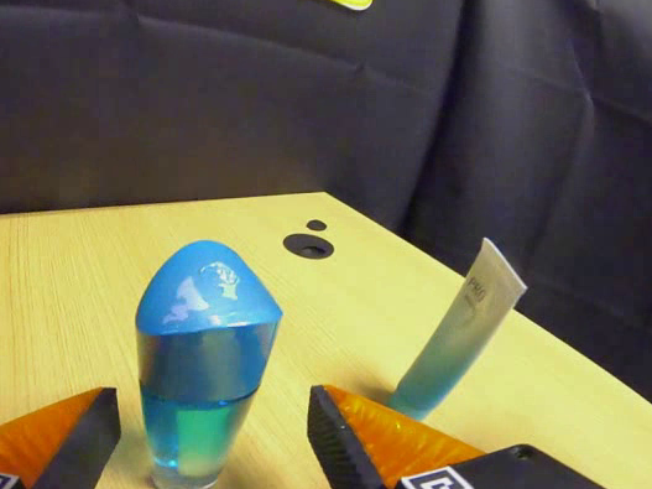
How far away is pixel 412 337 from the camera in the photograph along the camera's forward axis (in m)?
0.33

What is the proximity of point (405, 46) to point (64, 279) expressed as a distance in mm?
535

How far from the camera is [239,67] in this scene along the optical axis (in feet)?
1.21

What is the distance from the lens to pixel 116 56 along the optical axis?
27.9cm

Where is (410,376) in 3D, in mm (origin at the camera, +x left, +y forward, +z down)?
(-52, 218, 86)

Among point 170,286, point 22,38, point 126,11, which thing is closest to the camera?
point 170,286

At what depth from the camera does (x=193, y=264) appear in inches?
3.68

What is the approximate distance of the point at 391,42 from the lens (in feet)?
1.58

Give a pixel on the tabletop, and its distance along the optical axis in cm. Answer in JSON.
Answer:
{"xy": [20, 306], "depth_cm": 22.3}

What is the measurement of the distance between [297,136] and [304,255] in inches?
7.04

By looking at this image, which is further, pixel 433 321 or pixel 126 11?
pixel 433 321

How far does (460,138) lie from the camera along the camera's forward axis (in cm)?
65.2

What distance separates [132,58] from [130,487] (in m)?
0.37

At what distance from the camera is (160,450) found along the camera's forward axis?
11.6cm

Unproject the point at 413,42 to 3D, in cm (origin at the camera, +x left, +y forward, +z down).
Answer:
(-14.7, 51.1, -32.4)

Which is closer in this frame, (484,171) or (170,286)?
(170,286)

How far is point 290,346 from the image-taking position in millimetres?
281

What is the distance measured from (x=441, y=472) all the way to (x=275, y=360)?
196mm
